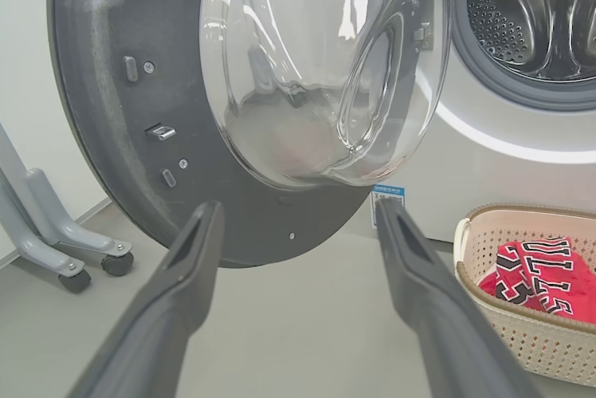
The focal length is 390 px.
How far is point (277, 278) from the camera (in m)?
0.663
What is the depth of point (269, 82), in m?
0.324
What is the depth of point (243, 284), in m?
0.656
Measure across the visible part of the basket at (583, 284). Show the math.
Real size ≈ 25.0 cm
Opposite edges: (569, 380), (594, 215)
Size in the image = √((594 − 569)² + (380 − 215)²) = 167 px
